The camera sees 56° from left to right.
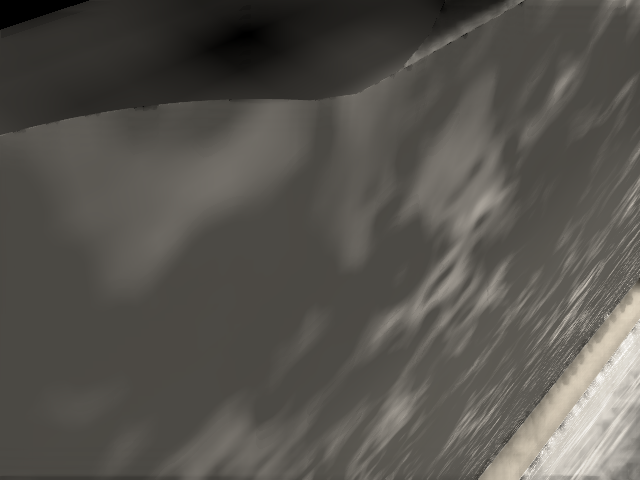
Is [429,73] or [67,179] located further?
[429,73]

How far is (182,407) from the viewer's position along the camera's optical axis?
0.135 m

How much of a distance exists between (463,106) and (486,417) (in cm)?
64.4

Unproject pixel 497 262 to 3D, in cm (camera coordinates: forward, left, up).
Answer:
(28.9, -8.6, -1.1)

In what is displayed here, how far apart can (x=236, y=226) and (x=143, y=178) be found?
0.027 meters

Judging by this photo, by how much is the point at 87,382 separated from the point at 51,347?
0.014 meters

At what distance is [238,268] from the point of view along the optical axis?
11.9 centimetres

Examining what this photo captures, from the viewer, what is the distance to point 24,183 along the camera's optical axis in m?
0.072

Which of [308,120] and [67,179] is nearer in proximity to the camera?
[67,179]

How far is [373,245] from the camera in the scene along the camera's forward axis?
16.4 cm

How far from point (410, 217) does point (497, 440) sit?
1170 millimetres

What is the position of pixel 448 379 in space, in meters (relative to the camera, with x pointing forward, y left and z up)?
(0.374, -0.080, -0.087)

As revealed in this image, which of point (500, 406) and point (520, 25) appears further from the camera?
point (500, 406)

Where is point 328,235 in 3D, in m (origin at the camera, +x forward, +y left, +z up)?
(0.140, -0.002, 0.001)

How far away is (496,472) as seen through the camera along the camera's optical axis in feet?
5.219

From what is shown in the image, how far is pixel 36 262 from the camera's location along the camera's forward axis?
0.081 meters

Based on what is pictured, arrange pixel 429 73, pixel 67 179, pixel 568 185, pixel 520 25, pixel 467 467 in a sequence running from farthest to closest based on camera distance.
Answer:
pixel 467 467, pixel 568 185, pixel 520 25, pixel 429 73, pixel 67 179

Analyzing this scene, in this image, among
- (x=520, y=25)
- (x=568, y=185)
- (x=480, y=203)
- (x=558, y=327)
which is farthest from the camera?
(x=558, y=327)

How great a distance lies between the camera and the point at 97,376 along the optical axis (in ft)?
0.344

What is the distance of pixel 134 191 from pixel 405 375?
0.217 m

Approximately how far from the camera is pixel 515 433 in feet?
5.473

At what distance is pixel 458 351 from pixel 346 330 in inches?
7.03

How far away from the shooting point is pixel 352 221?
0.477 feet
